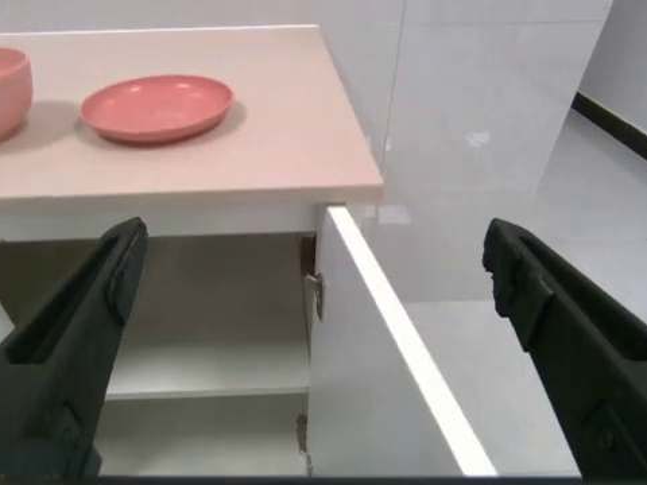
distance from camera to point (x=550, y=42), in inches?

36.1 in.

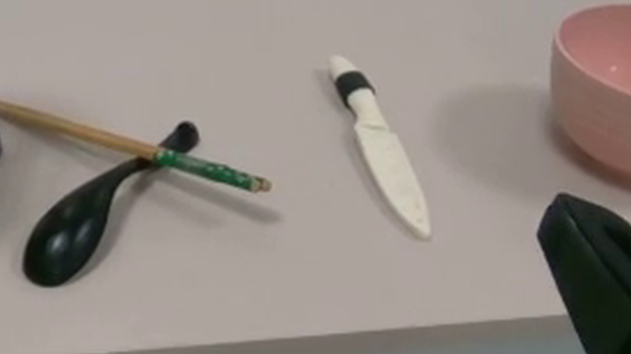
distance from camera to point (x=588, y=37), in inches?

21.5 in.

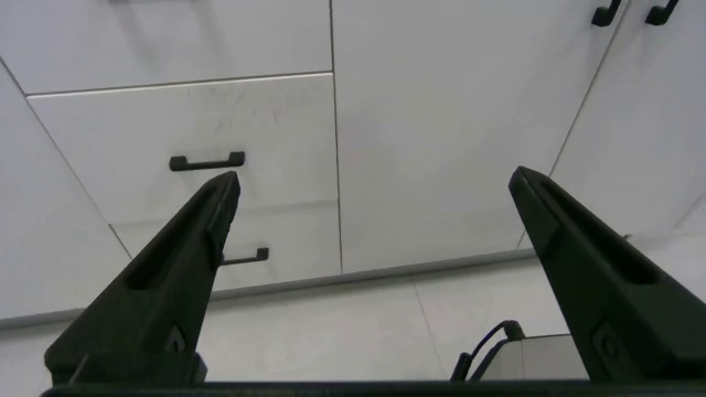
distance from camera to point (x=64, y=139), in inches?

18.7 in.

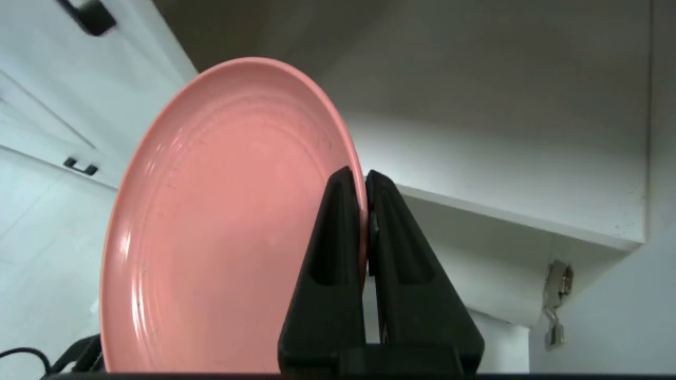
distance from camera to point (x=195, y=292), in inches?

6.8 in.

